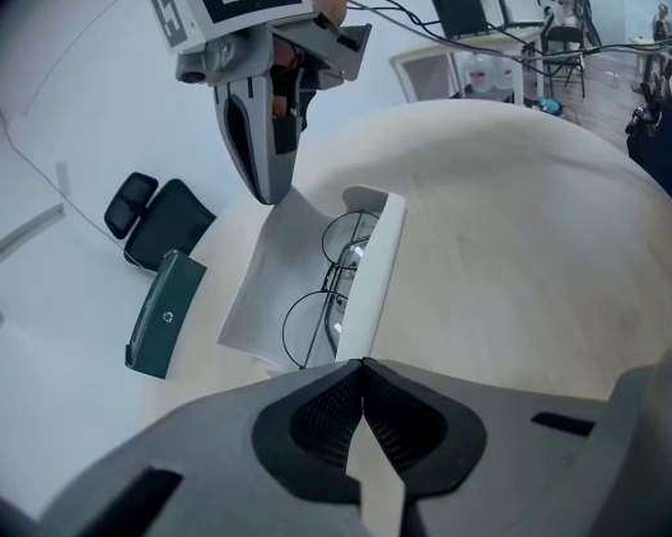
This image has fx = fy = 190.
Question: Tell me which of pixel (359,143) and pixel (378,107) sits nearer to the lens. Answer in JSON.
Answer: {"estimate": "pixel (359,143)"}

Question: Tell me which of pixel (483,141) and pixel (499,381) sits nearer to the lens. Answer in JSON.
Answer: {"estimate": "pixel (499,381)"}

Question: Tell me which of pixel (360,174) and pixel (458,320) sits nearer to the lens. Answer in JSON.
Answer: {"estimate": "pixel (458,320)"}

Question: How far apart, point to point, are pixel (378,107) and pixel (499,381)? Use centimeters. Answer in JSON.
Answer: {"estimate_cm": 176.8}

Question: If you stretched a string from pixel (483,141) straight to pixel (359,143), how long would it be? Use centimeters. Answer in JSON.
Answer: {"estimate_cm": 20.3}

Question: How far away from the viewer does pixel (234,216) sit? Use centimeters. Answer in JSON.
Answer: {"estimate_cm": 45.4}

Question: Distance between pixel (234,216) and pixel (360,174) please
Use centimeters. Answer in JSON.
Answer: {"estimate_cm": 36.0}

